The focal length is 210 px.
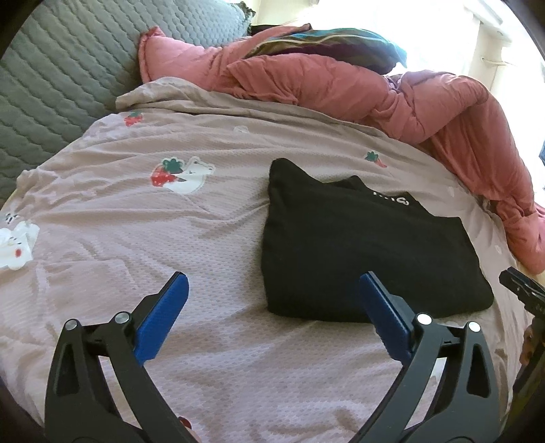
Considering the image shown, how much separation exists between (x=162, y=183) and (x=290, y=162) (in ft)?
0.598

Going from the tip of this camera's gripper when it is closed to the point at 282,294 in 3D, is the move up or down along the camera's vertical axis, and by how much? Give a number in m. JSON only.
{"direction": "down", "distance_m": 0.027}

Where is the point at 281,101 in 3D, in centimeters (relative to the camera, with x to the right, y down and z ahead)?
(2.4, -28.7, 46.4)

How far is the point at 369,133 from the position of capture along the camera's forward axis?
49.8 cm

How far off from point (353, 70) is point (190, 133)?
47.4cm

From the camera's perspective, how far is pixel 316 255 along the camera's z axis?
0.202 metres

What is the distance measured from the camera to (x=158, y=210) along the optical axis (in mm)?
226

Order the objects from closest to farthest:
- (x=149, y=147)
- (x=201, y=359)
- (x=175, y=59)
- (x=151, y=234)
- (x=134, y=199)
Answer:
1. (x=201, y=359)
2. (x=151, y=234)
3. (x=134, y=199)
4. (x=149, y=147)
5. (x=175, y=59)

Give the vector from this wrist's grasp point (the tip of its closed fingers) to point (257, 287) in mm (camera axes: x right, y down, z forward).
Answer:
(-14, 31, 58)

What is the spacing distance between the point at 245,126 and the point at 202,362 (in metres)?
0.432

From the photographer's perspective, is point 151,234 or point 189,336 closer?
point 189,336

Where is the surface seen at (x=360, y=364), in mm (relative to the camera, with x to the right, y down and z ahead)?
(77, 129, 139)

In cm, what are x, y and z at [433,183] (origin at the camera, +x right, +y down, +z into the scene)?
(44.3, -9.2, 44.4)

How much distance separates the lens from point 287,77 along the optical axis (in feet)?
1.407

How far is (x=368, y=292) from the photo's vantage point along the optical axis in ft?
0.308

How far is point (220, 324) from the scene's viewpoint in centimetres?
14.3

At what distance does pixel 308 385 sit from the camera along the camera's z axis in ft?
0.407

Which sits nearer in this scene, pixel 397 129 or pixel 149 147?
pixel 149 147

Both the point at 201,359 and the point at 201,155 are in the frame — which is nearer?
the point at 201,359

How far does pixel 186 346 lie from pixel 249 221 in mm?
156

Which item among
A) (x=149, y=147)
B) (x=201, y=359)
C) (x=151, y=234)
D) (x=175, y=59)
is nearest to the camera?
(x=201, y=359)

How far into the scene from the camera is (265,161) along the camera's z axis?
13.24 inches

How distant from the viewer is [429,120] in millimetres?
424

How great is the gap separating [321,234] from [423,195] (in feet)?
1.076

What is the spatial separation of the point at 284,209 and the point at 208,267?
0.112 m

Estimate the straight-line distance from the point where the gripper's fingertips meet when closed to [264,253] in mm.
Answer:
67

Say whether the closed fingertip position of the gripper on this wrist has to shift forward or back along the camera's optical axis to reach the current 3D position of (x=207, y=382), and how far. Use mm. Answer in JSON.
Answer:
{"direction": "back", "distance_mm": 20}
